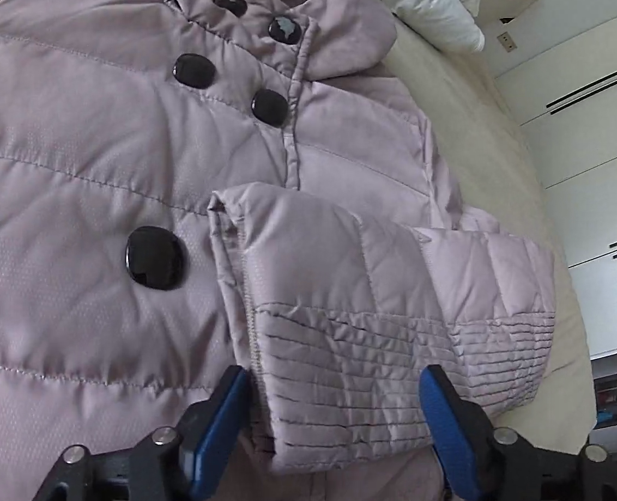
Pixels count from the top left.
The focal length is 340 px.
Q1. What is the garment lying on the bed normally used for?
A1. Keeping the wearer warm

Q2. Could you estimate how far the mauve quilted jacket at (60, 166) is from the camera? (in m) Roughly is fine.
A2. It's 0.10 m away.

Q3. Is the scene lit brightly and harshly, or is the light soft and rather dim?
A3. The light is soft and rather dim, with no harsh shadows.

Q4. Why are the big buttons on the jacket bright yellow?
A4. They aren't yellow; the jacket's big buttons are black.

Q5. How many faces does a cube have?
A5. Six

Q6. Is the point at (357, 153) less than 0.1 m from the camera? True or false?
A6. false

Q7. If I'm looking through this camera, how far away is the cream bed sheet at (513, 166)? (in m) Roughly is fine.
A7. Looks like 0.70 m.

Q8. How far away does the point at (575, 287) sit from the point where this was shot? (in m) Roughly is fine.
A8. It's roughly 1.41 m from the lens.

